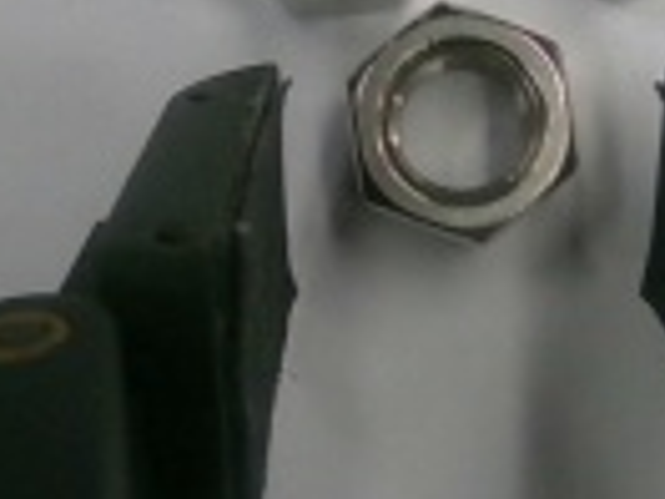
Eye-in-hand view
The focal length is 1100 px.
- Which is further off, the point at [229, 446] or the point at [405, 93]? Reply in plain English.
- Probably the point at [405, 93].
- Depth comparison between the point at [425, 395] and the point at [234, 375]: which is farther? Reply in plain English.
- That would be the point at [425, 395].
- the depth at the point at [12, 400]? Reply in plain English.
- The camera is 6.8 centimetres from the point at [12, 400].
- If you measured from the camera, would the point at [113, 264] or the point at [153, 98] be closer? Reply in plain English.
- The point at [113, 264] is nearer the lens.
